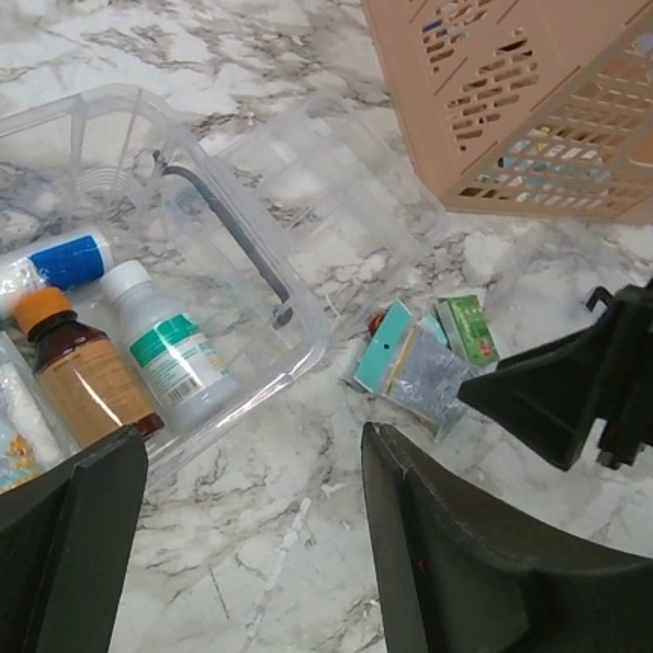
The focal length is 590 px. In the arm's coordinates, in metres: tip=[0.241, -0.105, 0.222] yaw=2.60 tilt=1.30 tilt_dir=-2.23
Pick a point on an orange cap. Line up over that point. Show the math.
Orange cap: at (41, 303)
Going straight down, the gripper lands at: (116, 533)
Offset right in the picture ≈ -0.057 m
Offset up in the picture ≈ 0.112 m
Picture right, in the arm's axes = (cos(yaw), sin(yaw)) = (cos(2.60), sin(2.60)) = (-0.857, 0.516)
Picture up, in the arm's axes = (-sin(yaw), cos(yaw)) = (-0.516, -0.857)
Move = offset right · picture right + offset up · picture up = -0.057 · (-0.857, 0.516) + 0.112 · (-0.516, -0.857) = (-0.009, -0.125) m
New position = tip + move = (0.241, -0.105) + (-0.009, -0.125) = (0.232, -0.230) m
Length of the move = √((-0.009)² + (-0.125)²) = 0.125 m
Lined up before moving (within 0.02 m)? 0.125 ≥ 0.02, so no
